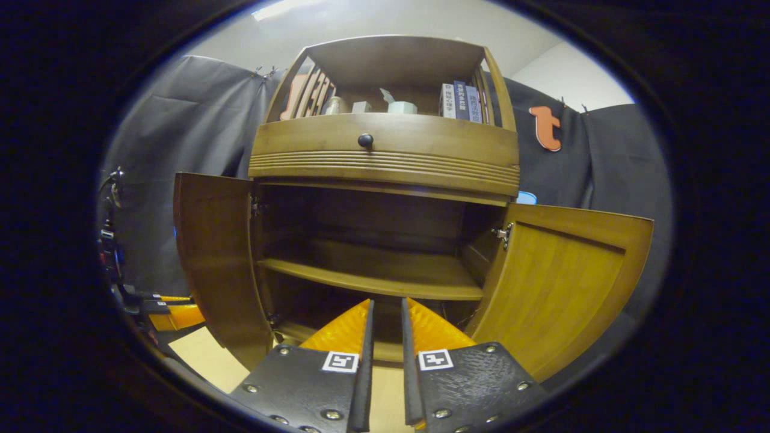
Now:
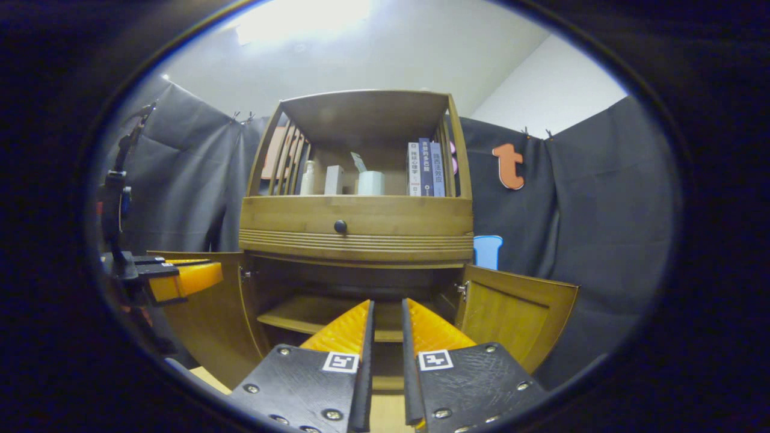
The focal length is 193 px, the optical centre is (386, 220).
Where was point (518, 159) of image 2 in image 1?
[556, 122]
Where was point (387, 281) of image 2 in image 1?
[412, 228]
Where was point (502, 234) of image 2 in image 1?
[536, 193]
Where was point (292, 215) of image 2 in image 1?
[310, 134]
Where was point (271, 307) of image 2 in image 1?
[280, 250]
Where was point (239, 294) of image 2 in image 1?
[240, 228]
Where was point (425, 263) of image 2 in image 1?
[463, 193]
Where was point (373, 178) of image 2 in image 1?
[404, 107]
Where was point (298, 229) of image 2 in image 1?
[316, 148]
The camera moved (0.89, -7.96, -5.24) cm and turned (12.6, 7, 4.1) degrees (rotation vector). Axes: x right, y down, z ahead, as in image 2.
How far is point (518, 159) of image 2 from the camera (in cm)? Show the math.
Same point in image 1: (556, 122)
Lens distortion: too large to triangulate
Depth ≈ 74.1 cm
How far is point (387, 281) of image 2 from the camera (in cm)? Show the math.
Same point in image 1: (412, 228)
Lens distortion: too large to triangulate
Depth ≈ 64.4 cm
